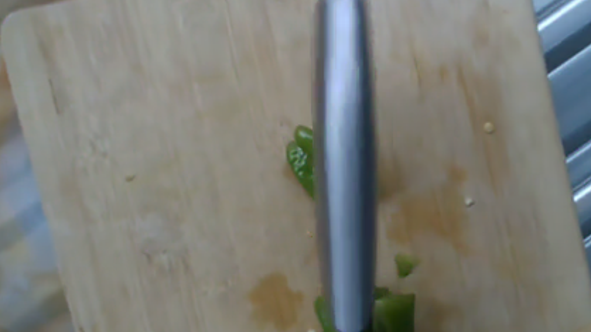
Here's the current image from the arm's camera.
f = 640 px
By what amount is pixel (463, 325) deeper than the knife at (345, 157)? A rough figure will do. Depth difference is 141 millimetres.
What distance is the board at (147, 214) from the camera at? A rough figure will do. It's roughly 297 millimetres from the lens.
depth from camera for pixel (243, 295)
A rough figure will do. I'd say 294 millimetres.
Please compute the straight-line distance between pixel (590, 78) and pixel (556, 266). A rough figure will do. Approximately 93 millimetres.
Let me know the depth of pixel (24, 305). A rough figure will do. Pixel (24, 305) sits about 318 millimetres away.
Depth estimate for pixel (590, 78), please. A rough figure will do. That's 300 millimetres.
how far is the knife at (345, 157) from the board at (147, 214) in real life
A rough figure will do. ~172 millimetres
